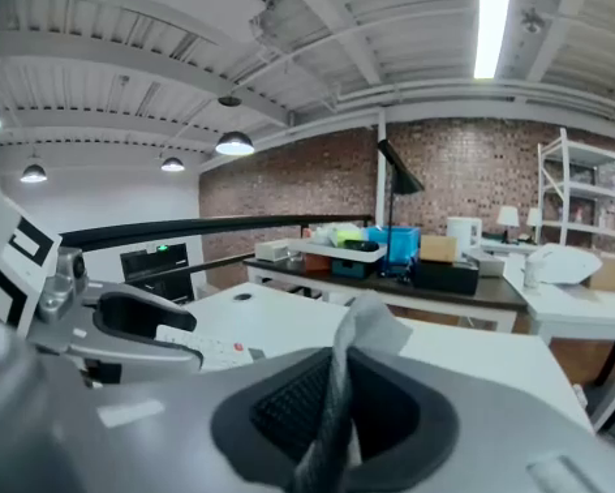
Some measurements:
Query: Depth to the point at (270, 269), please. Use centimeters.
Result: 92.2 cm
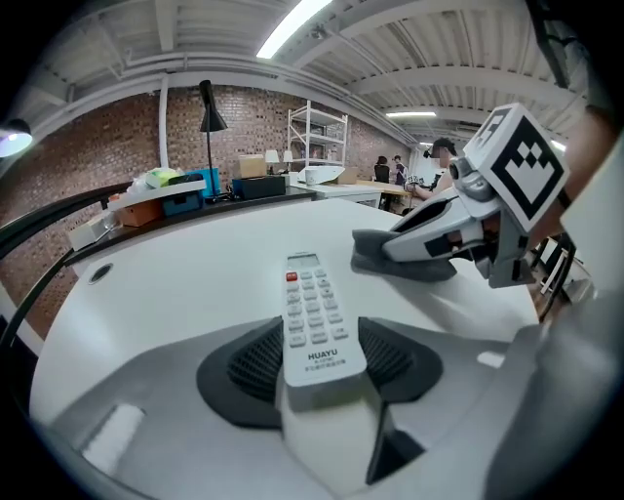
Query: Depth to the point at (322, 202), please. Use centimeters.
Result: 49.3 cm
